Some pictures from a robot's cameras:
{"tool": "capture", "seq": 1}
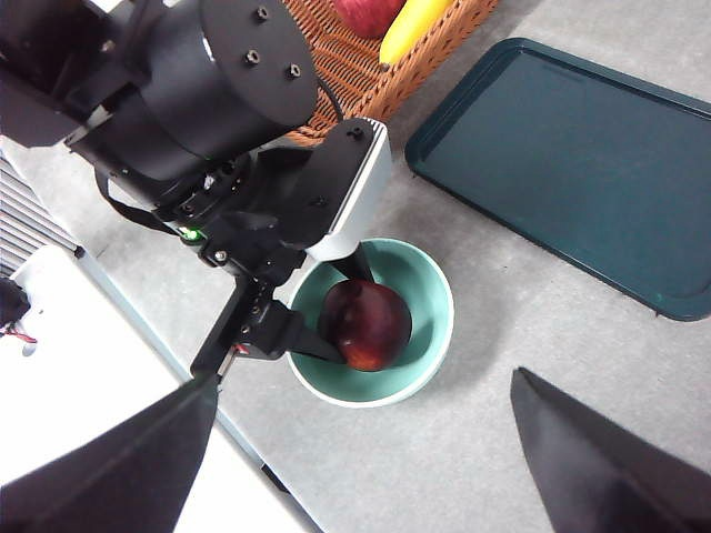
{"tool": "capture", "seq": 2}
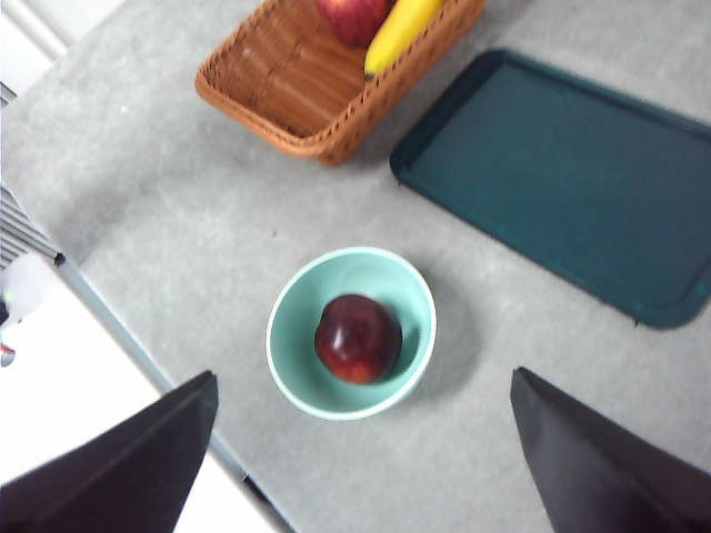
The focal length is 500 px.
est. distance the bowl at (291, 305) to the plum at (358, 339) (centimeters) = 6.9
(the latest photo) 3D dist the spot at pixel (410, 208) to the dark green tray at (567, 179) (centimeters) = 12.7
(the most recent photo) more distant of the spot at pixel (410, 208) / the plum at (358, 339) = spot at pixel (410, 208)
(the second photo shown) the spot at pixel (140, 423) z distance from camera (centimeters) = 9.4
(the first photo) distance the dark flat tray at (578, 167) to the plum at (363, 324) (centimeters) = 21.6
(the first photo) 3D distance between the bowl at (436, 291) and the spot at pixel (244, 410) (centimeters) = 18.0
